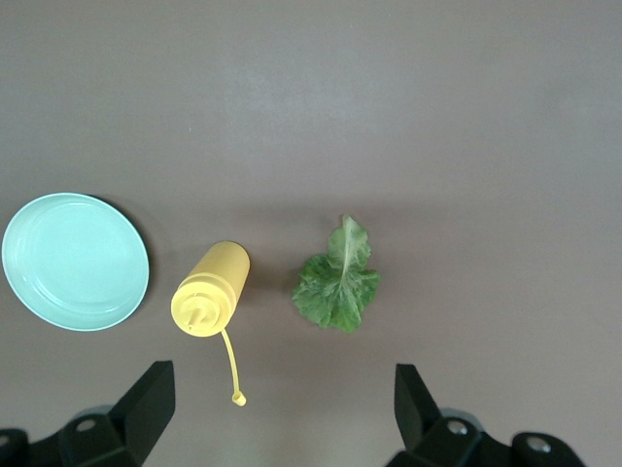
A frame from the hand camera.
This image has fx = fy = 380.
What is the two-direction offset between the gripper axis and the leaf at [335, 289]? right: 0.046 m / down: 0.061 m
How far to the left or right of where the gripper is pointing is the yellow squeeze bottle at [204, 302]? left: 0.096 m
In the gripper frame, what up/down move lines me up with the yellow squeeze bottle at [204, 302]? down: 0.032 m
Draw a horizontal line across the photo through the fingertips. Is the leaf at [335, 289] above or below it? above
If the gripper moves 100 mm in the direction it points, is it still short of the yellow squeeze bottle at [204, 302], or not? yes
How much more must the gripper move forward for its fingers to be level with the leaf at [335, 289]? about 0.369 m
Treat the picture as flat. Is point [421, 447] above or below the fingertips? below
